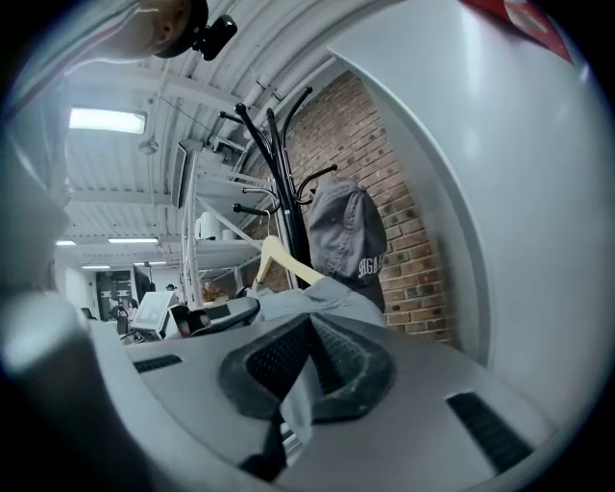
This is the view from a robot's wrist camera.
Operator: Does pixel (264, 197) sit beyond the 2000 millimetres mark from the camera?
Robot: no
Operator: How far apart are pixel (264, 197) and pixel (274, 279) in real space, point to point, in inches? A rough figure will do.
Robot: ~29 inches
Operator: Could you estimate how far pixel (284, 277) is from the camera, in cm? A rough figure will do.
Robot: ~117 centimetres
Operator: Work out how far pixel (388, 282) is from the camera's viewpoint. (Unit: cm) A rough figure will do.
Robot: ~66 centimetres
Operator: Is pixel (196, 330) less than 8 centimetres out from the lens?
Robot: no
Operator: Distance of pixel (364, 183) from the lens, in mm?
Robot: ~724 millimetres
